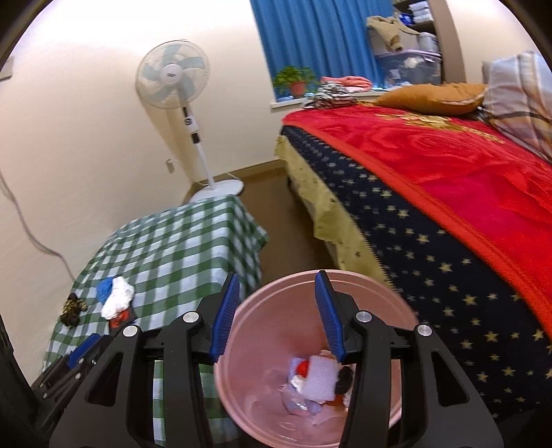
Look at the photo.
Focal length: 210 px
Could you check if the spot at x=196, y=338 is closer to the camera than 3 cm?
No
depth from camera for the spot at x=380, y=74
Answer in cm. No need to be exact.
About 168 cm
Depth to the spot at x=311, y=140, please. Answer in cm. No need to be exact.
About 52 cm
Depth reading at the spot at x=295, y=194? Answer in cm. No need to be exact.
About 125 cm
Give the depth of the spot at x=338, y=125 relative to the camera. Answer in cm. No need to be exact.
About 47 cm
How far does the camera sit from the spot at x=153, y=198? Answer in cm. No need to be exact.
About 96 cm
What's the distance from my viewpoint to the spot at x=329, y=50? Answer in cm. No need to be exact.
About 155 cm
